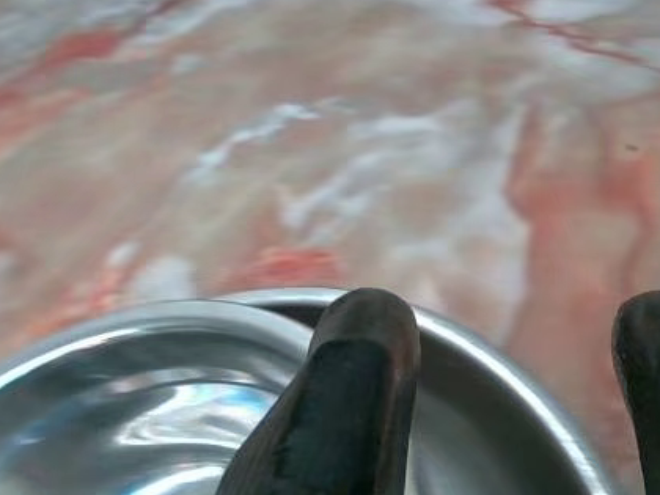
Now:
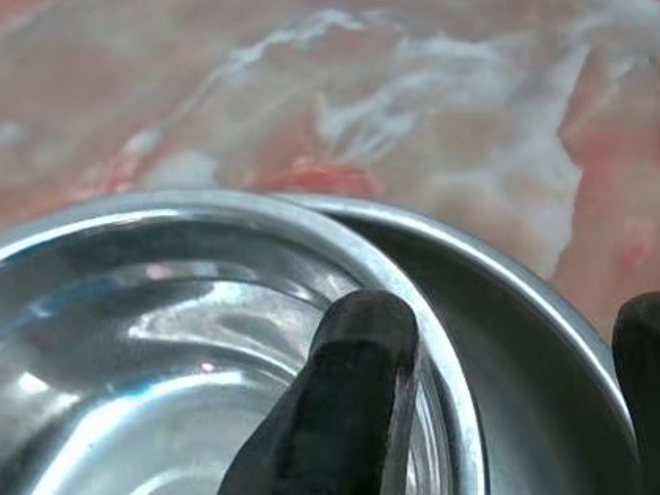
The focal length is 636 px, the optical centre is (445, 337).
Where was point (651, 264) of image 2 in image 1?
[602, 307]
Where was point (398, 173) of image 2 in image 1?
[359, 251]
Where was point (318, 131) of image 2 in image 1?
[282, 220]
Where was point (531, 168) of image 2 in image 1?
[483, 229]
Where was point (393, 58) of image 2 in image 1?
[347, 142]
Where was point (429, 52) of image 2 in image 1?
[378, 131]
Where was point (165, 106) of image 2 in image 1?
[142, 216]
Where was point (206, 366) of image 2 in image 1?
[190, 464]
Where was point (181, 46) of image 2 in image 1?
[153, 157]
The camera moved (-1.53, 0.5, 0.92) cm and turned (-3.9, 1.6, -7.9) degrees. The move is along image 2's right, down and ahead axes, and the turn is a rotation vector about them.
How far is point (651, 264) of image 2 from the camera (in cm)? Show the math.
Match in image 1: (602, 307)
Lens distortion: small
Without the rotation = (602, 307) rotated by (3.9, -1.6, 7.9) degrees = (590, 285)
Disparity in x = 590 - 651 = -61 px
Pixels from centre = 590 - 445 = 145 px
Depth = (focal length × move right - pixels from centre × move ahead) / disparity = (636 × (-1.53) - 145 × 0.92) / (-61) = (-973.08 - 133.4) / (-61) = -1106.48 / (-61) = 18.1 cm
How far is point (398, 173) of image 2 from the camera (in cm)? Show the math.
Match in image 1: (359, 251)
Lens distortion: small
Without the rotation = (359, 251) rotated by (3.9, -1.6, 7.9) degrees = (356, 194)
Disparity in x = 356 - 398 = -42 px
Pixels from centre = 356 - 445 = -89 px
Depth = (focal length × move right - pixels from centre × move ahead) / disparity = (636 × (-1.53) - (-89) × 0.92) / (-42) = (-973.08 - (-81.88)) / (-42) = -891.2 / (-42) = 21.2 cm
